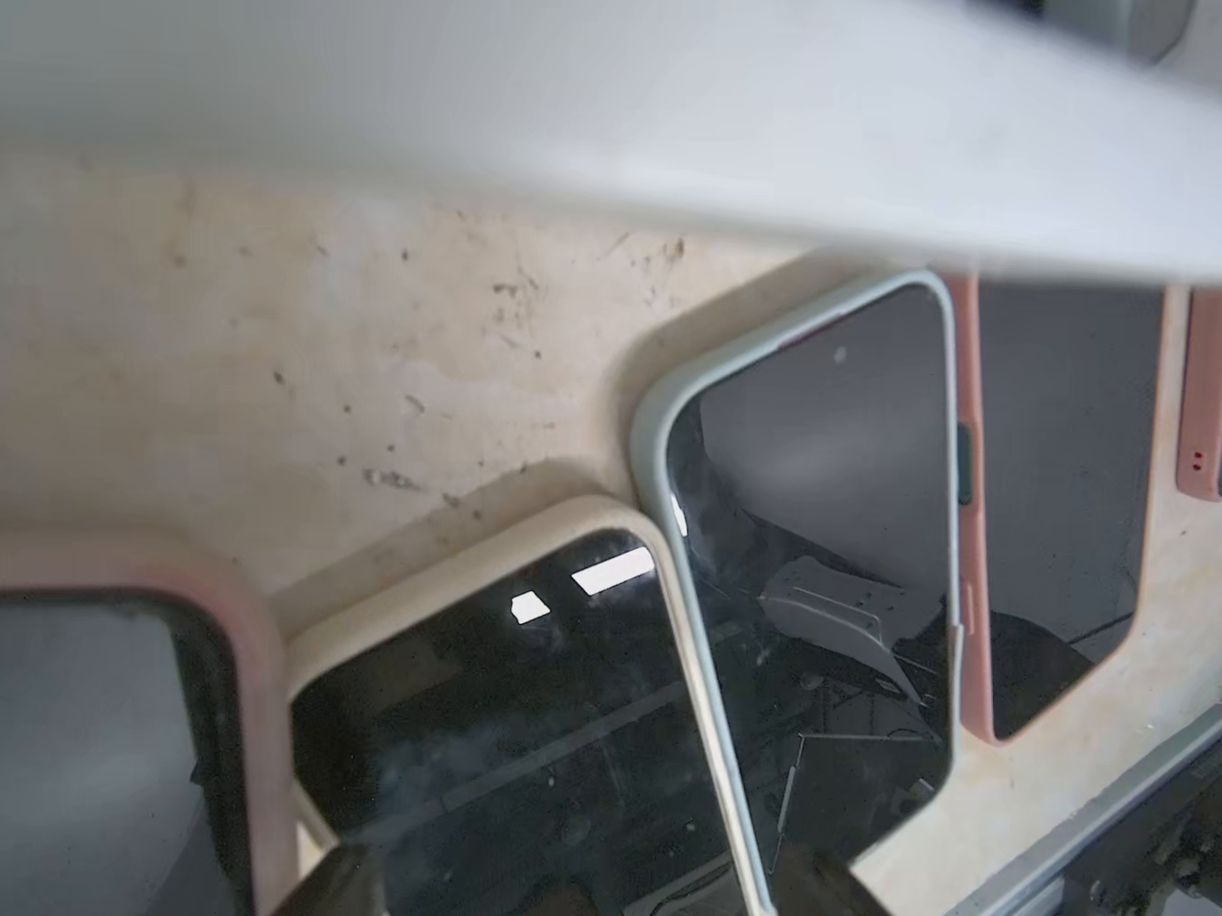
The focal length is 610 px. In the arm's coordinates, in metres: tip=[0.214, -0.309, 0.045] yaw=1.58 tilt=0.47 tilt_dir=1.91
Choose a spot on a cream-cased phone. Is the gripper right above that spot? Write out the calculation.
Cream-cased phone: at (500, 725)
Going straight down, the gripper lands at: (506, 766)
Offset right in the image ≈ -0.001 m
Offset up in the image ≈ 0.008 m
Image right, in the arm's axes = (cos(yaw), sin(yaw)) = (cos(1.58), sin(1.58)) = (-0.009, 1.000)
Image up, in the arm's axes = (-sin(yaw), cos(yaw)) = (-1.000, -0.009)
Move = offset right × image right + offset up × image up = -0.001 × (-0.009, 1.000) + 0.008 × (-1.000, -0.009) = (-0.008, -0.001) m
Target = tip + move = (0.214, -0.309) + (-0.008, -0.001) = (0.206, -0.310) m
Length of the move = √((-0.008)² + (-0.001)²) = 0.008 m
Lined up (within 0.02 m)? 0.008 < 0.02, so yes
